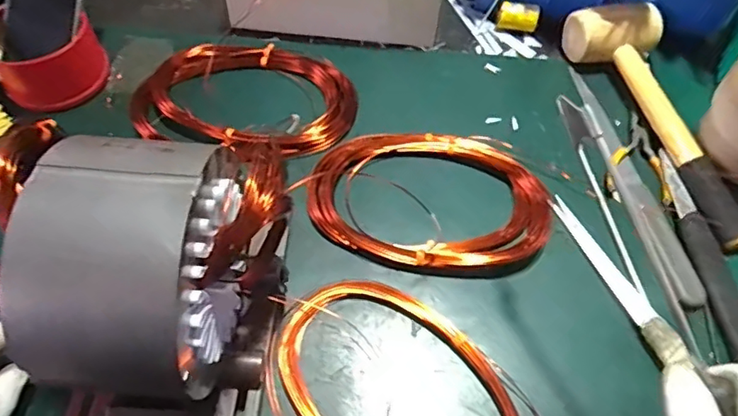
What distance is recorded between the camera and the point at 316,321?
46.1 centimetres

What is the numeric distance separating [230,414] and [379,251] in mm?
181

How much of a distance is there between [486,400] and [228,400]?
19.7cm

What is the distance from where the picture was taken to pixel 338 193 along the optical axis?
534mm

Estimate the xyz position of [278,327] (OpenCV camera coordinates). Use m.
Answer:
(-0.073, 0.095, 0.448)

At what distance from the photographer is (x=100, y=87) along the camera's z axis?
589mm

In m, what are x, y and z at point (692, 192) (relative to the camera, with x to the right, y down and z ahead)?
(0.301, -0.015, 0.529)

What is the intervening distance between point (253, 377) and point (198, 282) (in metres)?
0.129

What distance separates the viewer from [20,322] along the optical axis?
0.979 ft

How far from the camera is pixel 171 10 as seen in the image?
0.683 meters

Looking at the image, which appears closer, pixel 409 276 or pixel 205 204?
pixel 205 204

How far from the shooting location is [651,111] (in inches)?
22.73

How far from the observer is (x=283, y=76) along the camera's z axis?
60.0 cm

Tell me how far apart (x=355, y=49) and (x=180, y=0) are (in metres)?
0.234

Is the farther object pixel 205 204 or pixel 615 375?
pixel 615 375

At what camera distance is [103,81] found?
586 millimetres

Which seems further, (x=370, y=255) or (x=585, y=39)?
(x=585, y=39)

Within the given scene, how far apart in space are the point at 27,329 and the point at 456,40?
1.780ft

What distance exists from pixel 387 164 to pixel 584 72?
27.2 cm

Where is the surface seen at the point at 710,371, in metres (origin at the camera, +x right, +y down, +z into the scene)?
(0.203, 0.097, 0.337)

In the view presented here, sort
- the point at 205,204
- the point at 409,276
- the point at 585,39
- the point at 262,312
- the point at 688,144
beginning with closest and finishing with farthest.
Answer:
the point at 205,204 → the point at 262,312 → the point at 409,276 → the point at 688,144 → the point at 585,39

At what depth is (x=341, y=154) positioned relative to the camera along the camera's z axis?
537 millimetres

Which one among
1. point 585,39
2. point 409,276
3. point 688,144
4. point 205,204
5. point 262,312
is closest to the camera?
point 205,204
